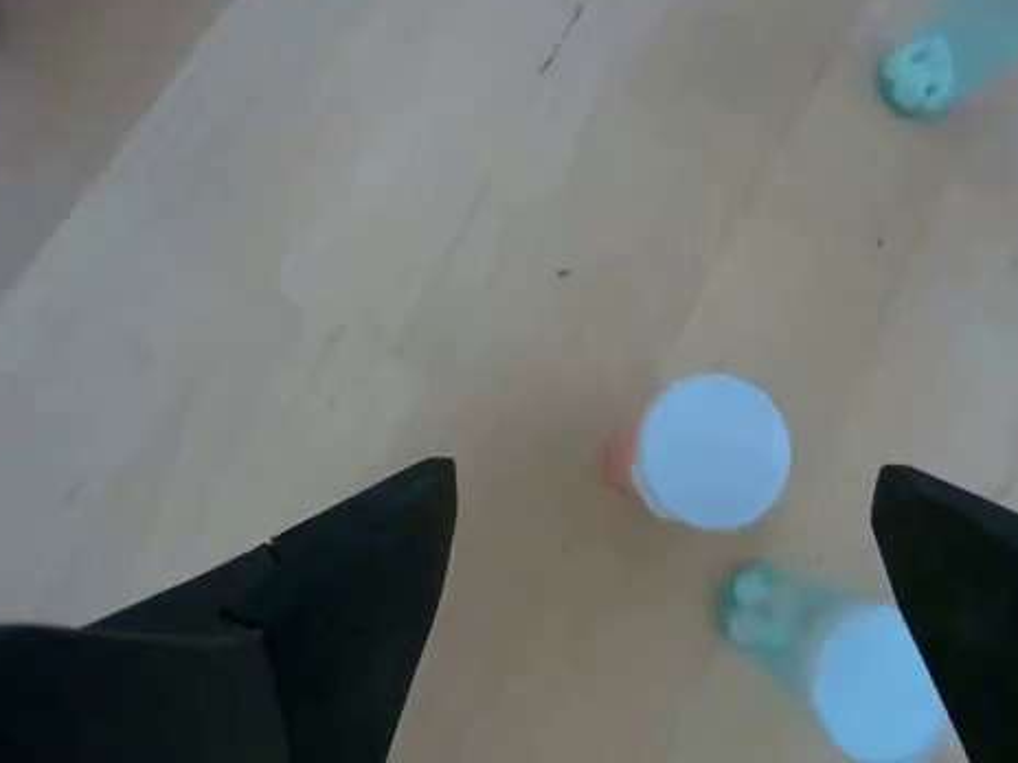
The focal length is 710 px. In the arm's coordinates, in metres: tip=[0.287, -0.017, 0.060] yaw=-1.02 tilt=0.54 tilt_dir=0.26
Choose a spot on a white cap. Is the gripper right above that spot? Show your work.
White cap: at (711, 450)
Where the gripper would land: (654, 499)
Offset right in the picture ≈ 0.010 m
Offset up in the picture ≈ 0.009 m
Picture right, in the arm's axes = (cos(yaw), sin(yaw)) = (cos(-1.02), sin(-1.02)) = (0.523, -0.852)
Picture up, in the arm's axes = (-sin(yaw), cos(yaw)) = (0.852, 0.523)
Move = offset right × picture right + offset up × picture up = 0.010 × (0.523, -0.852) + 0.009 × (0.852, 0.523) = (0.013, -0.004) m
New position = tip + move = (0.287, -0.017) + (0.013, -0.004) = (0.300, -0.021) m
Distance to move = √(0.013² + (-0.004)²) = 0.014 m
Lined up (within 0.02 m)? 0.014 < 0.02, so yes
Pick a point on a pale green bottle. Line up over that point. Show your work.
Pale green bottle: at (861, 676)
Where the gripper would land: (654, 499)
Offset right in the picture ≈ 0.036 m
Offset up in the picture ≈ -0.029 m
Picture right, in the arm's axes = (cos(yaw), sin(yaw)) = (cos(-1.02), sin(-1.02)) = (0.523, -0.852)
Picture up, in the arm's axes = (-sin(yaw), cos(yaw)) = (0.852, 0.523)
Move = offset right × picture right + offset up × picture up = 0.036 × (0.523, -0.852) + (-0.029) × (0.852, 0.523) = (-0.006, -0.046) m
New position = tip + move = (0.287, -0.017) + (-0.006, -0.046) = (0.281, -0.063) m
Distance to move = √((-0.006)² + (-0.046)²) = 0.046 m
Lined up to begin with (within 0.02 m)? 0.046 ≥ 0.02, so no
